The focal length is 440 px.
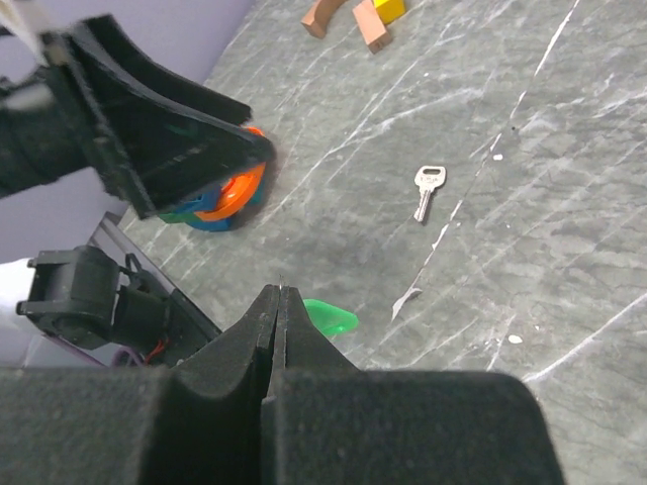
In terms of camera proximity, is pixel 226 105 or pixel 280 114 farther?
pixel 280 114

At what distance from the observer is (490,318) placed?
307 millimetres

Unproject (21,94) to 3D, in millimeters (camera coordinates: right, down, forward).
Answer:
(-167, -82, 230)

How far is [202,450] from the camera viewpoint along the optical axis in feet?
0.15

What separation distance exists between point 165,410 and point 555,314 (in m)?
0.30

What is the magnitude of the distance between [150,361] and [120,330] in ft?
0.20

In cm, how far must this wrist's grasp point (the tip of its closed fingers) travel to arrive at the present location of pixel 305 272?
26.9

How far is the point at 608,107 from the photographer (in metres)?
0.32

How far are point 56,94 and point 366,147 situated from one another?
0.951ft

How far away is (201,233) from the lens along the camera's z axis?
0.54 meters

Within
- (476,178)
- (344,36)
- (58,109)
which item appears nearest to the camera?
(58,109)

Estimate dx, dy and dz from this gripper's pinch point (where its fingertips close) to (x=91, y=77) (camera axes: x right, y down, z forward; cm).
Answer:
(-9.6, -9.7, 5.3)

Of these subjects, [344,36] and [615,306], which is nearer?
[615,306]

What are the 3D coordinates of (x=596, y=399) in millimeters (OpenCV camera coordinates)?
(155, 89, 257)

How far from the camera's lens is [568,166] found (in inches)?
12.51

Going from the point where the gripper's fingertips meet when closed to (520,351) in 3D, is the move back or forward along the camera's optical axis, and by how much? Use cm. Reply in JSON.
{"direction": "forward", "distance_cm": 14.1}

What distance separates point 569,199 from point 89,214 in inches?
26.69

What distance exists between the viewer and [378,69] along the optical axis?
471 mm

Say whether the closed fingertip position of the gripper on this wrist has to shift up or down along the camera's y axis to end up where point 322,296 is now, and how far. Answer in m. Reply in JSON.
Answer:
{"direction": "down", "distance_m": 0.030}

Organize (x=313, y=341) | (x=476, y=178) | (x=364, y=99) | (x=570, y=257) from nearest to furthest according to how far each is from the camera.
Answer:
(x=313, y=341), (x=570, y=257), (x=476, y=178), (x=364, y=99)

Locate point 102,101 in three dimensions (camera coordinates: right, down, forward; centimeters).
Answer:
(-10.9, -7.0, 20.9)

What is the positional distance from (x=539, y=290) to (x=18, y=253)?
2.333ft

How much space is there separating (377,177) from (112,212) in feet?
1.66

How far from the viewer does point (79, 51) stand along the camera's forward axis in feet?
0.64

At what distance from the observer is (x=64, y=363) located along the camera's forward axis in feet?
1.98

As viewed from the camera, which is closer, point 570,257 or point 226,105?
point 570,257

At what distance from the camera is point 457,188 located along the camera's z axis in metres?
0.36
